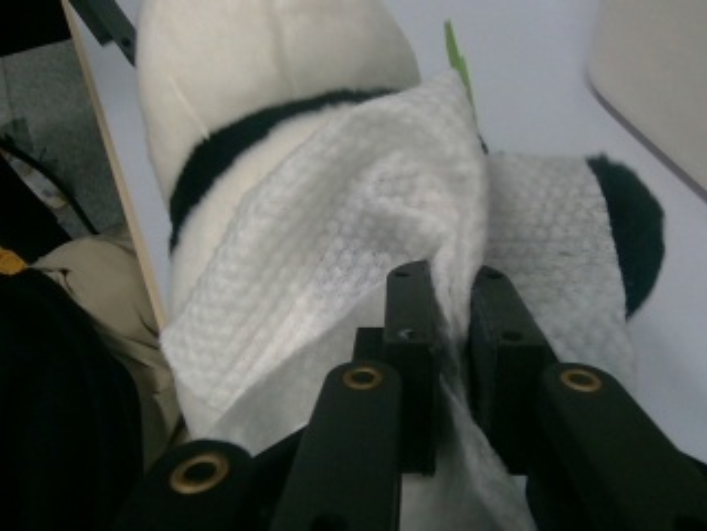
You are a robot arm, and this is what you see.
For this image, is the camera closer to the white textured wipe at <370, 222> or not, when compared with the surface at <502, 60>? Yes
